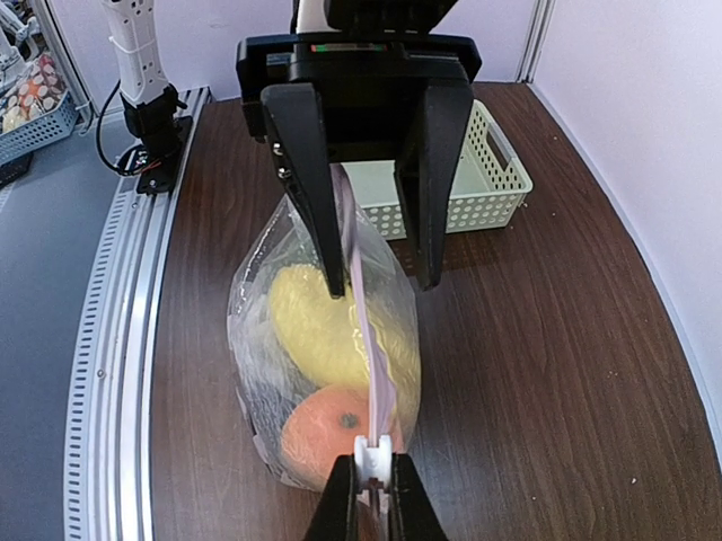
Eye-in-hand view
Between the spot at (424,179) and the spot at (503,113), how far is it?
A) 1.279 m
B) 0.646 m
B) 0.646 m
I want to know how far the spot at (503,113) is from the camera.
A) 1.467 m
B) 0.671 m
B) 0.671 m
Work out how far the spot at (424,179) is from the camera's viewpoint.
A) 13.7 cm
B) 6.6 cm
A) 13.7 cm
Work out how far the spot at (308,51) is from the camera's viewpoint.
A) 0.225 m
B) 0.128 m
B) 0.128 m
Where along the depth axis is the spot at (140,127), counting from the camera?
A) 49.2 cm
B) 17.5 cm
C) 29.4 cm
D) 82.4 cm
A) 49.2 cm
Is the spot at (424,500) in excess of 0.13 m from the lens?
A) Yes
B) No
B) No
